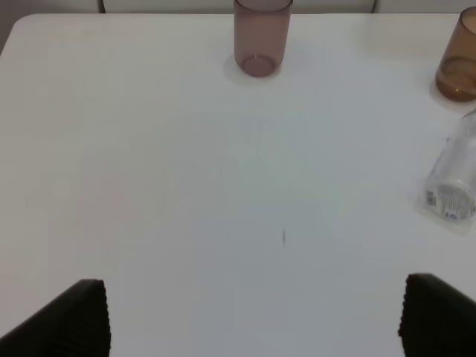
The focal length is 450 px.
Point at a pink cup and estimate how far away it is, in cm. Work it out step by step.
Position in the image: (262, 33)
Edges: (234, 38), (285, 38)
Span in the image = 285 - 234 = 51 px
Physical span ≈ 5.8 cm
Distance from the camera = focal length · physical span / span in the image = 450 · 5.8 / 51 = 51.2 cm
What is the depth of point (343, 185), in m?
0.434
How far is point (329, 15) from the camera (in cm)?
62.8
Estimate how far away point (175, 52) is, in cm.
55.5
